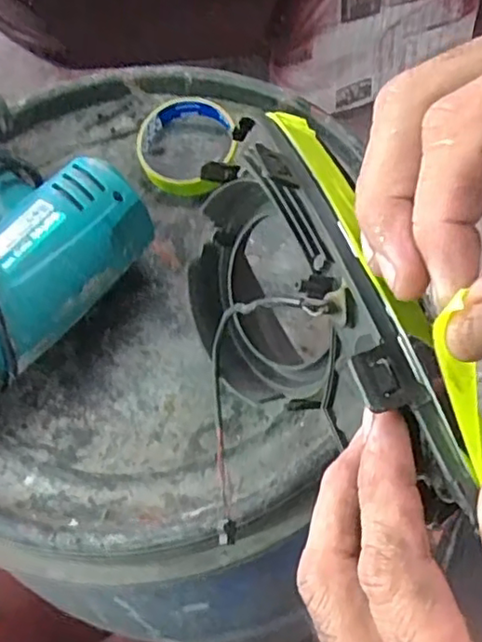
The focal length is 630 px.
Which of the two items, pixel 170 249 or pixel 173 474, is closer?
pixel 173 474

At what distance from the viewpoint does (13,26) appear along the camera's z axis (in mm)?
1312

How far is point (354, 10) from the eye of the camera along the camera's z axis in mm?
1455

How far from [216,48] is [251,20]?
0.330ft

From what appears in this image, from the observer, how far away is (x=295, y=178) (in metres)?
0.240

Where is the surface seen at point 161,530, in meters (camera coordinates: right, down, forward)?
(-0.046, 0.123, 0.364)

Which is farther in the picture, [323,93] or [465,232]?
[323,93]

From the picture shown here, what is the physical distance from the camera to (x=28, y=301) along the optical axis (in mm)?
397

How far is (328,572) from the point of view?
18.5 cm

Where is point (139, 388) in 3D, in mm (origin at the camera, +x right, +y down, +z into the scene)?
(-71, 48, 447)

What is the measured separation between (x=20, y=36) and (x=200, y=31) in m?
0.366

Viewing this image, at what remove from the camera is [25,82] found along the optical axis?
1.853 metres

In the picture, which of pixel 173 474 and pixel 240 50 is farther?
pixel 240 50

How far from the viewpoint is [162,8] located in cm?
135.3

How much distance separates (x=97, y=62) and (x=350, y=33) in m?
0.581

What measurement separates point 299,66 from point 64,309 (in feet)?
4.264

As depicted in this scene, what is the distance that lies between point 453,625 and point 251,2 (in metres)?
1.432

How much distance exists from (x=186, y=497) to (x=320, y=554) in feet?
0.724

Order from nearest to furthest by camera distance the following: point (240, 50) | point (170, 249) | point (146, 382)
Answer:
1. point (146, 382)
2. point (170, 249)
3. point (240, 50)

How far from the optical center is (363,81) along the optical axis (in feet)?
5.260

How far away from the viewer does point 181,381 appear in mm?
449

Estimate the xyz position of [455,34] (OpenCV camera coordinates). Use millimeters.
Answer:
(559, -741, 1629)

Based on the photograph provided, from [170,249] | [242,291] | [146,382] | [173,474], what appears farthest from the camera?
[170,249]
